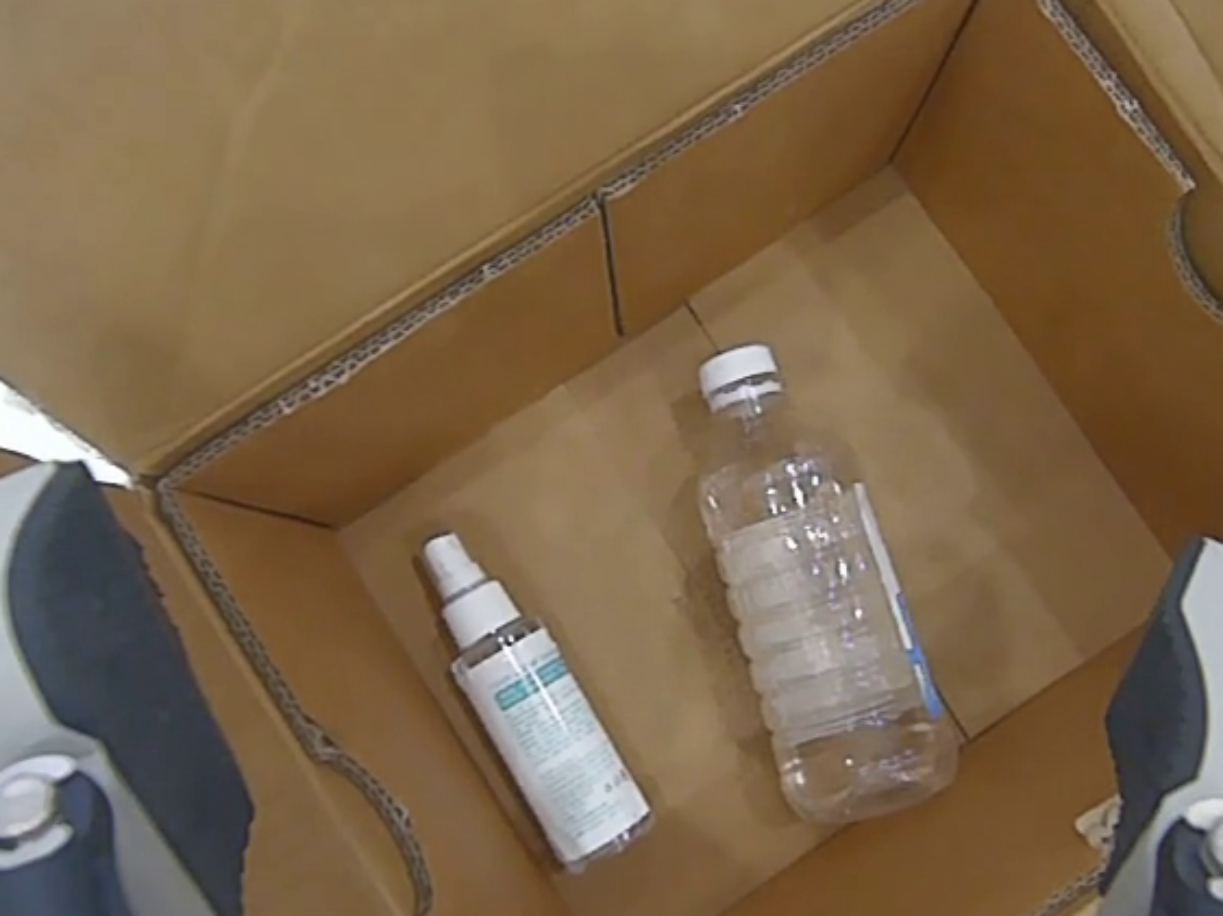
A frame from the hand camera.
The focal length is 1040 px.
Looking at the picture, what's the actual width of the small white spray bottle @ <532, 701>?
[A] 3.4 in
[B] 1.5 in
[B] 1.5 in

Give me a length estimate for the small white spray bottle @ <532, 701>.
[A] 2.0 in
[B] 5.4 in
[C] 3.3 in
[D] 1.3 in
[B] 5.4 in

